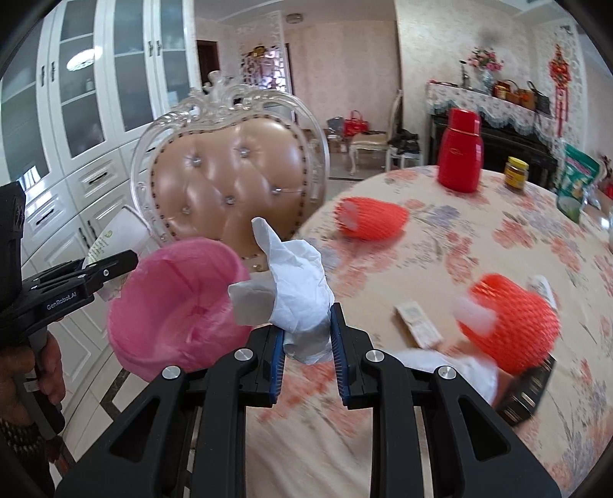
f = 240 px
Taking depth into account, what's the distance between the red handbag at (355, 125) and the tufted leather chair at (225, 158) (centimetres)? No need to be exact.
350 centimeters.

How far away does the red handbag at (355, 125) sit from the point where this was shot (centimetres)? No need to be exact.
335 centimeters.

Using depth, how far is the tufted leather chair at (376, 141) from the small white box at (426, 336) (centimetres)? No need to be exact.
273 centimeters.

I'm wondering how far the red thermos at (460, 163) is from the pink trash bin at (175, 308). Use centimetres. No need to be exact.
78 centimeters.

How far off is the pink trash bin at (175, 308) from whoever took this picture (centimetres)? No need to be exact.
42 centimeters.

